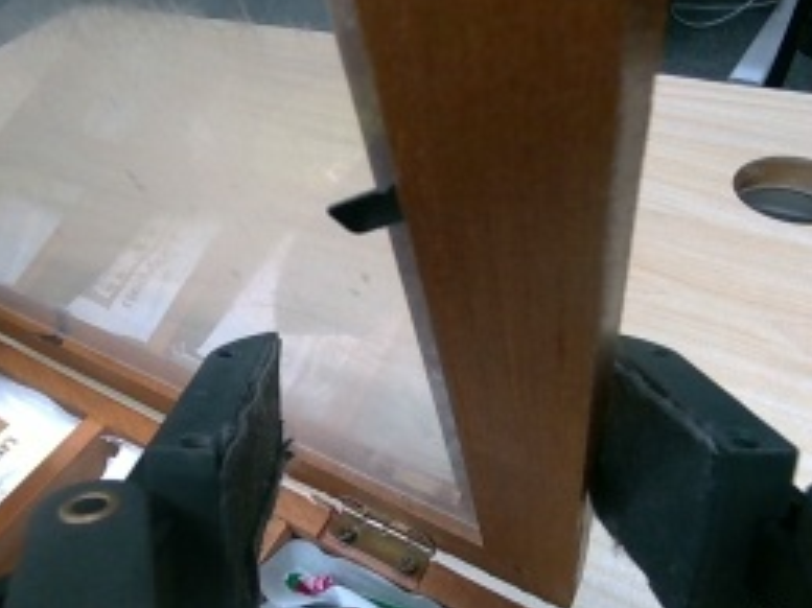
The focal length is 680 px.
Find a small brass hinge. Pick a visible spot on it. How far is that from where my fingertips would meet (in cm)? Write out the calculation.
Where the fingertips would meet: at (428, 377), depth ≈ 11.2 cm
Small brass hinge: at (374, 534), depth ≈ 15.3 cm
Forward = object depth − fingertip depth = 15.3 − 11.2 = 4.1 cm
Right of the fingertips ≈ -0.9 cm
Down from the fingertips ≈ 3.8 cm
Straight-line distance = √(forward² + right² + down²) = √(4.1² + (-0.9)² + 3.8²) = 5.7 cm
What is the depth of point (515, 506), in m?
0.10
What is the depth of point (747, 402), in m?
0.23
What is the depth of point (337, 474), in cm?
15.2
